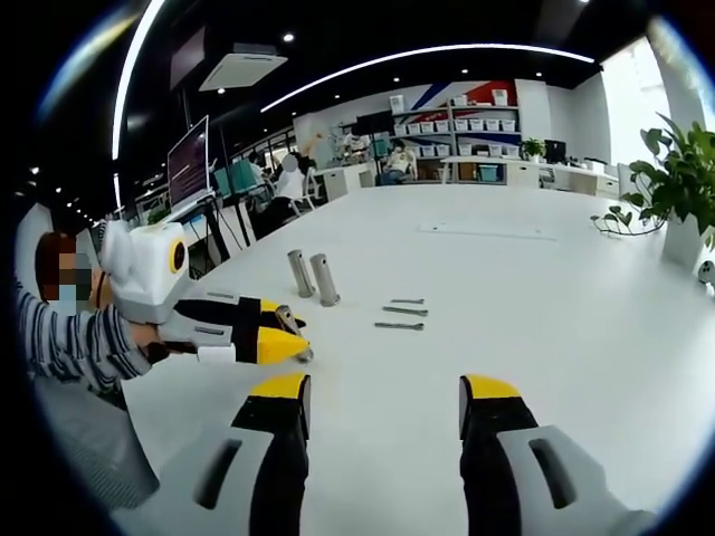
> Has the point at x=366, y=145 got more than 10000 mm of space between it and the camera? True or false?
false
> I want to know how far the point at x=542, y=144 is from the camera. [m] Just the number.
2.209
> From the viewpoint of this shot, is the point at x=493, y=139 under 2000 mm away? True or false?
false
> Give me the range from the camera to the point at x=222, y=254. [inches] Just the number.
29.6
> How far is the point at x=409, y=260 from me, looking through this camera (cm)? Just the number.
37.0
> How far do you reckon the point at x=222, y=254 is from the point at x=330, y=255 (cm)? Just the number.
57.1
